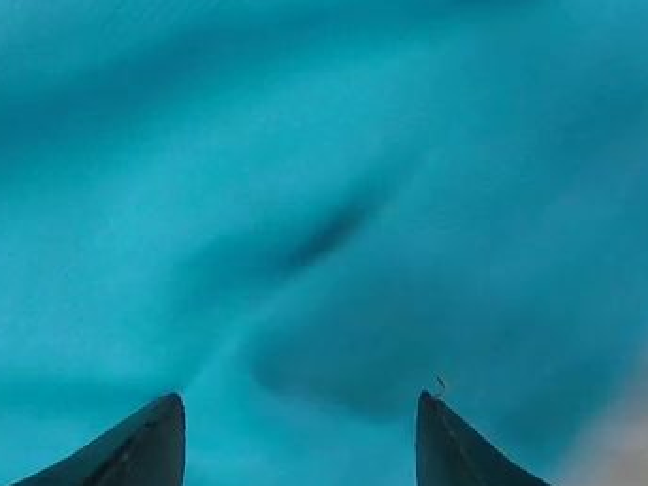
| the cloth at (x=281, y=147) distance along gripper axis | 0.045 meters |
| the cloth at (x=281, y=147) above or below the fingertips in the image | above |
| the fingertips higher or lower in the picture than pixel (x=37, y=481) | higher |
